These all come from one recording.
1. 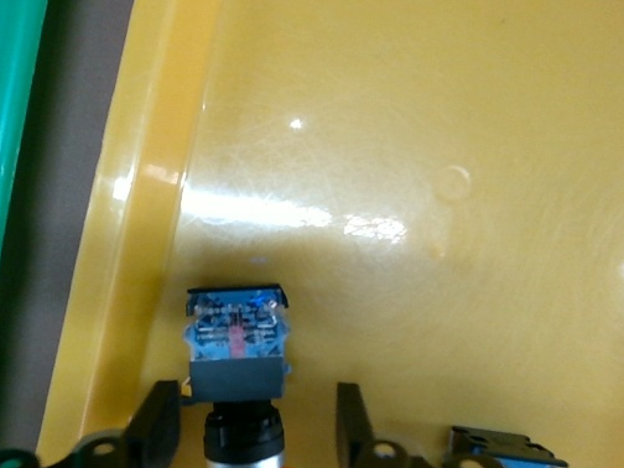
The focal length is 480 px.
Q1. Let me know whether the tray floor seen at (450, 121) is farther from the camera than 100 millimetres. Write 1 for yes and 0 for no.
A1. 1

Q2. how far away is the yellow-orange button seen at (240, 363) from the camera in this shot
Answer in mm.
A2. It's 166 millimetres away.

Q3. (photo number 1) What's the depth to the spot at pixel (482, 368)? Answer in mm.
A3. Close to 200 millimetres.

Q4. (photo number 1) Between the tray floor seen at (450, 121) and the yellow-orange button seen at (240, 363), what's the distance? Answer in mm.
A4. It's about 128 millimetres.

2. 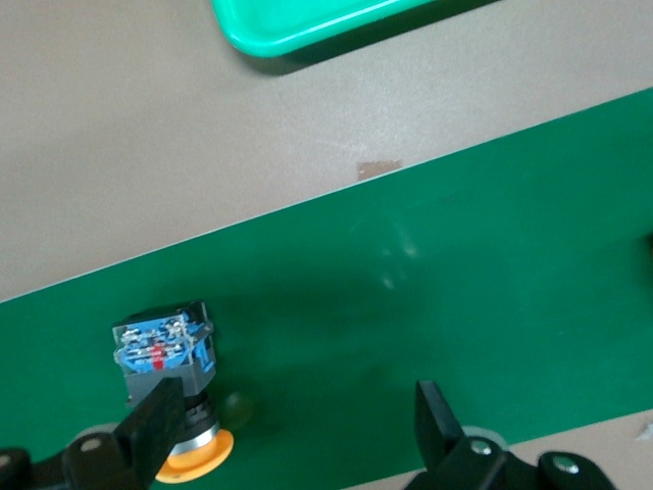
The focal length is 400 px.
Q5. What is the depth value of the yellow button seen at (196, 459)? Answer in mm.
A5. The yellow button seen at (196, 459) sits about 172 millimetres away.

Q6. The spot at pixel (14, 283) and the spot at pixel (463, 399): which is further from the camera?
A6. The spot at pixel (14, 283) is farther.

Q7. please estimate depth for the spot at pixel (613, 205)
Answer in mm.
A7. Roughly 183 millimetres from the viewpoint.

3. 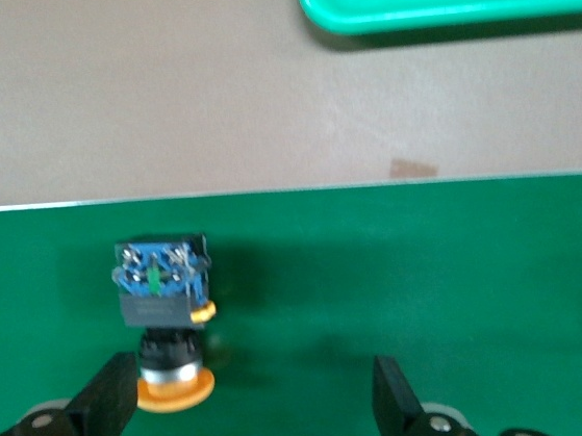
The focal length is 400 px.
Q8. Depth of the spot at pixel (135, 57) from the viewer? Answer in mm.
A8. That's 267 millimetres.

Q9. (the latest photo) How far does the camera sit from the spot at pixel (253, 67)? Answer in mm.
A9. Maybe 259 millimetres.

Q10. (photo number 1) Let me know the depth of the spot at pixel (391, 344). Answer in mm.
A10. The depth is 198 millimetres.

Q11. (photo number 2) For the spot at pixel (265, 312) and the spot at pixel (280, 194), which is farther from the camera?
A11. The spot at pixel (280, 194), by depth.

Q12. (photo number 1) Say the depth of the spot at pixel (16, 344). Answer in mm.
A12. Approximately 186 millimetres.

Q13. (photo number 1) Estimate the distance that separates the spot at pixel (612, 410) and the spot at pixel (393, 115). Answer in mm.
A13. 154 millimetres or so.

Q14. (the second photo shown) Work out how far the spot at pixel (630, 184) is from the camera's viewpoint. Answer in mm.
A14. Somewhere near 182 millimetres.

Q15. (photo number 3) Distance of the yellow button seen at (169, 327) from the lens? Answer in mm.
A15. 188 millimetres or so.

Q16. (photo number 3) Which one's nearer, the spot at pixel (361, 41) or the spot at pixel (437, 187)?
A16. the spot at pixel (437, 187)

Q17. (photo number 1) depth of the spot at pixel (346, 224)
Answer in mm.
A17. Roughly 197 millimetres.

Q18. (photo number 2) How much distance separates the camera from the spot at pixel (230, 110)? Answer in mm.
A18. 256 millimetres.

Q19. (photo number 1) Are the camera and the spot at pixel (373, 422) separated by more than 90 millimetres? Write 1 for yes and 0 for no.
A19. 1

